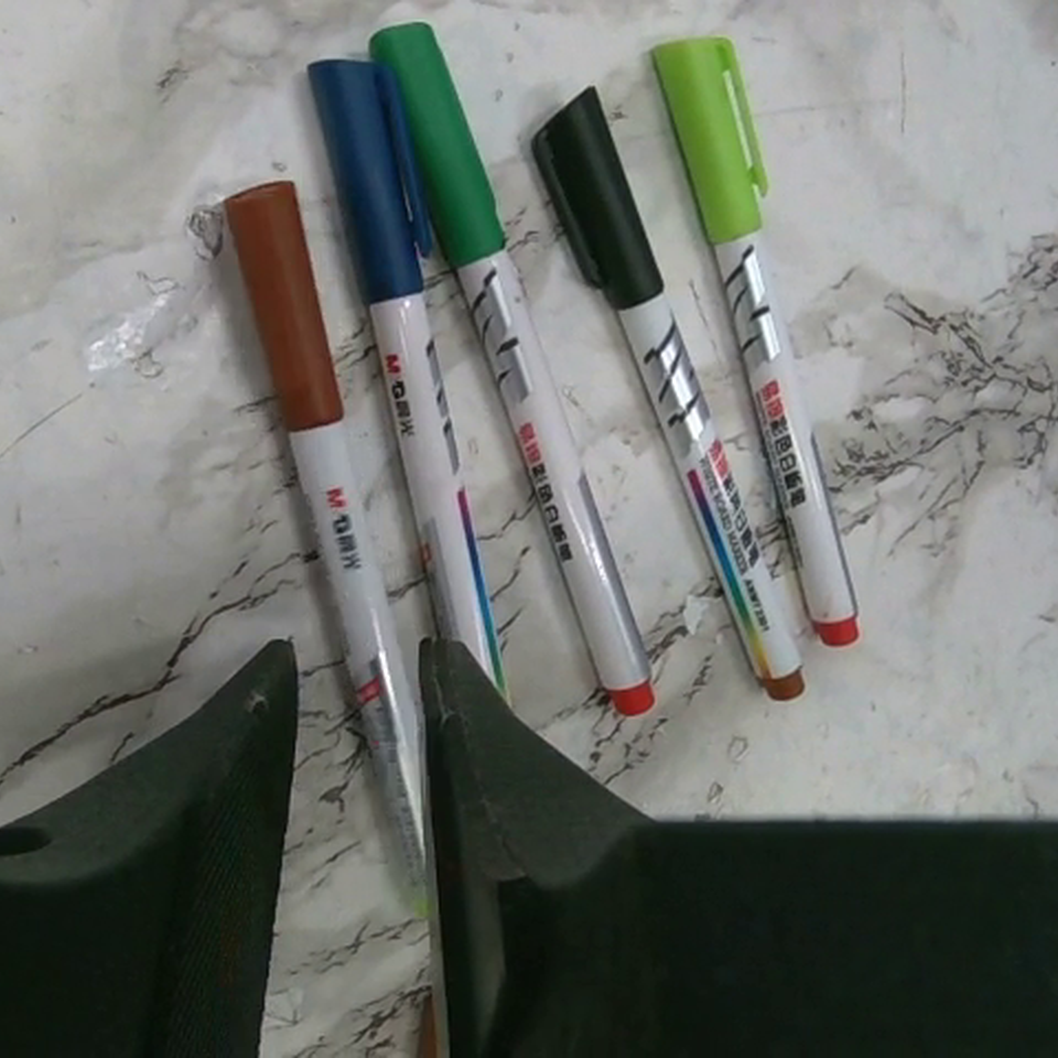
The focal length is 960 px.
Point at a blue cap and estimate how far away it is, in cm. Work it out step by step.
Pixel: (353, 87)
Edge pixels: (348, 61), (405, 295)
Size in pixels = √((405 − 348)² + (295 − 61)²) = 241 px
Real size ≈ 4.0 cm
Depth = focal length × real size ÷ size in pixels = 960 × 4.0 ÷ 241 = 15.9 cm
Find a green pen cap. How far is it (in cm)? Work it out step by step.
Pixel: (697, 71)
Edge pixels: (679, 147), (753, 126)
Size in pixels = √((753 − 679)² + (147 − 126)²) = 77 px
Real size ≈ 1.5 cm
Depth = focal length × real size ÷ size in pixels = 960 × 1.5 ÷ 77 = 18.7 cm
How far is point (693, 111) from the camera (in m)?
0.194
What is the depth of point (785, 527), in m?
0.228
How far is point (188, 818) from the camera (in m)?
0.079
